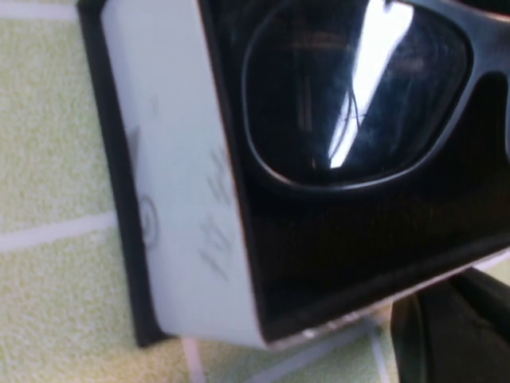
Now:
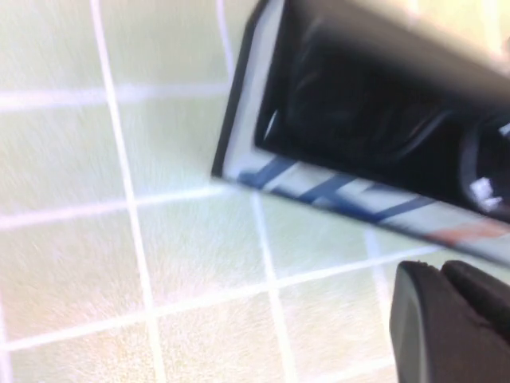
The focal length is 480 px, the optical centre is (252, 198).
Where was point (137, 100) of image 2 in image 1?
out of view
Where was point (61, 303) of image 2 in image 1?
out of view
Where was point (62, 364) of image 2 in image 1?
out of view
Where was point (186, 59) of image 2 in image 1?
out of view
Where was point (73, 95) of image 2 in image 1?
out of view
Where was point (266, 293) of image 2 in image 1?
out of view
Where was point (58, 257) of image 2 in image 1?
out of view
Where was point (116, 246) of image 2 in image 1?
out of view
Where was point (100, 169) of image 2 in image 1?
out of view
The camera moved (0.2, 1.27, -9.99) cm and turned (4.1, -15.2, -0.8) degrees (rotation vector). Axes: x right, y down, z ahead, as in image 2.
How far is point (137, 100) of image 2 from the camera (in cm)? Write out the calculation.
Match in image 1: out of view, so can't triangulate
Depth ≈ 18.9 cm
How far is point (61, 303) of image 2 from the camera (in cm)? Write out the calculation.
Match in image 1: out of view, so can't triangulate
Depth ≈ 16.9 cm
